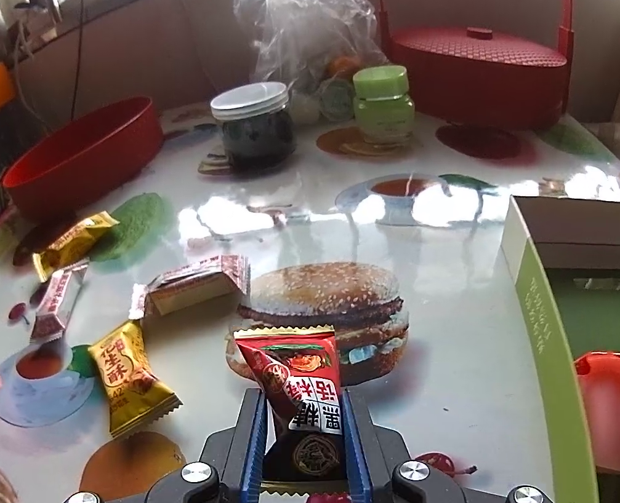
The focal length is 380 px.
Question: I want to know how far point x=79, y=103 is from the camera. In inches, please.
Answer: The depth is 21.6in.

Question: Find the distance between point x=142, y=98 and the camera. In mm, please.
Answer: It's about 442mm away.

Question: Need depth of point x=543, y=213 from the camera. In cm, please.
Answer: About 19.7cm.

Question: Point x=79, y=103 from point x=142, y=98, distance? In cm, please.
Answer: roughly 22.3cm

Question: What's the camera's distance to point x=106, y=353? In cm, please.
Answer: Estimated at 17.5cm.

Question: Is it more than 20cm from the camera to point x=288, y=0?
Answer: Yes

